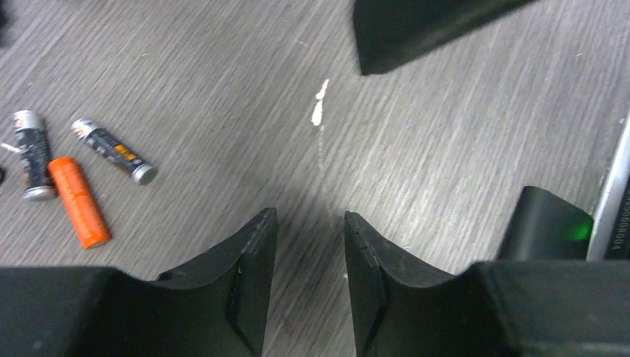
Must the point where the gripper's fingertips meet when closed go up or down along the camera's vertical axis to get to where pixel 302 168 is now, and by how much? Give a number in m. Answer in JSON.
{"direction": "up", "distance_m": 0.024}

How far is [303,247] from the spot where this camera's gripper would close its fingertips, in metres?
0.01

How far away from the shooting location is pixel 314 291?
0.484 ft

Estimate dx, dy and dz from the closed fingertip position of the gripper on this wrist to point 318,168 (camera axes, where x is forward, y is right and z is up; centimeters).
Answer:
(1.1, 0.5, 2.4)

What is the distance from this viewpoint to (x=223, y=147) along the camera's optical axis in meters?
0.16

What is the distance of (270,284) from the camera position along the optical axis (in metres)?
0.13

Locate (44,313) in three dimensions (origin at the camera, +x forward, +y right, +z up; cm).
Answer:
(3.1, -2.7, -1.3)

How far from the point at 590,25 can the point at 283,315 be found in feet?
0.79

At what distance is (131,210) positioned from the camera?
0.15 meters

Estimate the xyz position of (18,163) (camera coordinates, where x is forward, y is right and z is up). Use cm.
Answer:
(15.0, -14.0, 0.7)

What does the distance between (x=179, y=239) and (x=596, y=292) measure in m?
0.15

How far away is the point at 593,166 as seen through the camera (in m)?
0.17

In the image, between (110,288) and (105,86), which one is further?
(105,86)

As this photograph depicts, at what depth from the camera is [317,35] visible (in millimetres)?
176

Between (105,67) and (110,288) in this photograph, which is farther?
(105,67)

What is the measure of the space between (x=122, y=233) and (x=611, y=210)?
0.807ft

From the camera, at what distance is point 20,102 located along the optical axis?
15.6 centimetres

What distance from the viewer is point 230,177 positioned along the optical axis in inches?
6.13

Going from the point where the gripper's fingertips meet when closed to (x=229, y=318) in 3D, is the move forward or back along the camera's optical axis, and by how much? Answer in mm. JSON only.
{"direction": "back", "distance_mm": 81}

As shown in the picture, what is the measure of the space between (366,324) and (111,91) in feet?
0.53

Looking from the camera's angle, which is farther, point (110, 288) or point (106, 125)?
point (106, 125)

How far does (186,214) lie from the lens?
5.92 inches

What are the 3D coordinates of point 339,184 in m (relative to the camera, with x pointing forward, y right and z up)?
(0.159, 0.012, -0.002)

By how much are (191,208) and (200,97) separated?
0.06 metres

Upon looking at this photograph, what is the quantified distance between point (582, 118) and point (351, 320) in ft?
0.55
